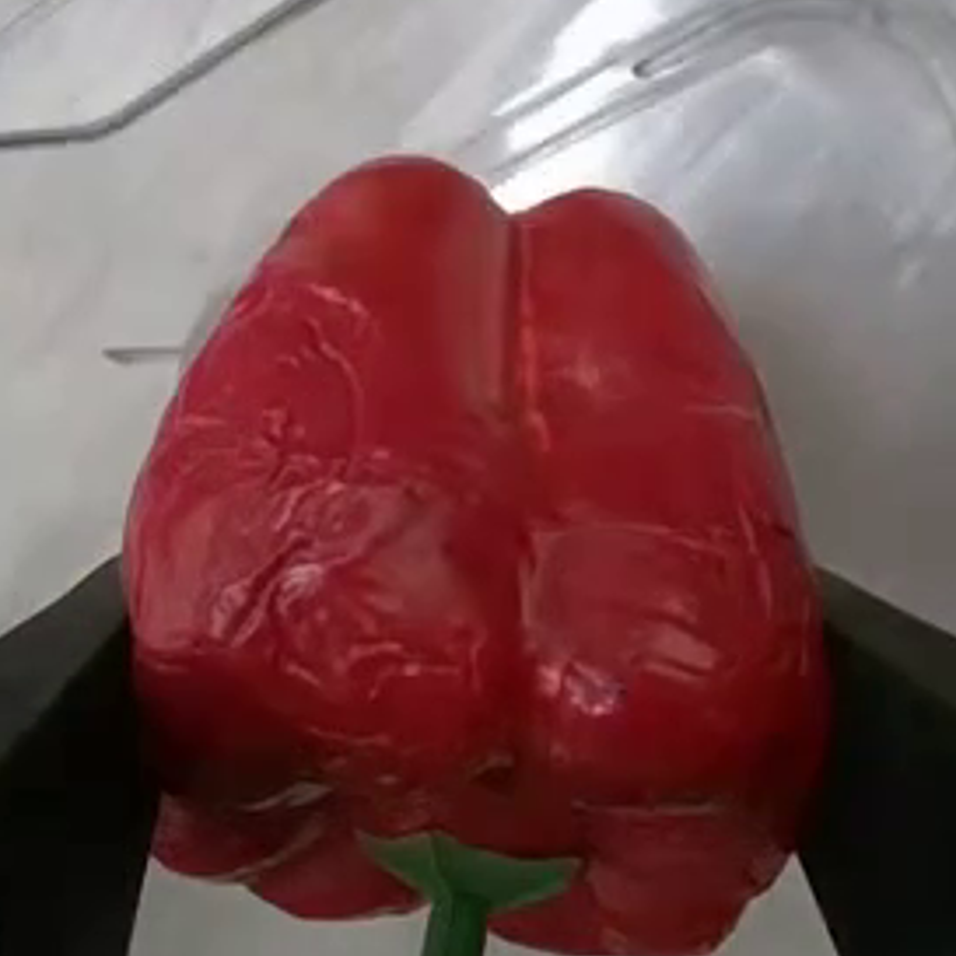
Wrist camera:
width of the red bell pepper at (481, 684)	5.1 cm
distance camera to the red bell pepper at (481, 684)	8.0 cm
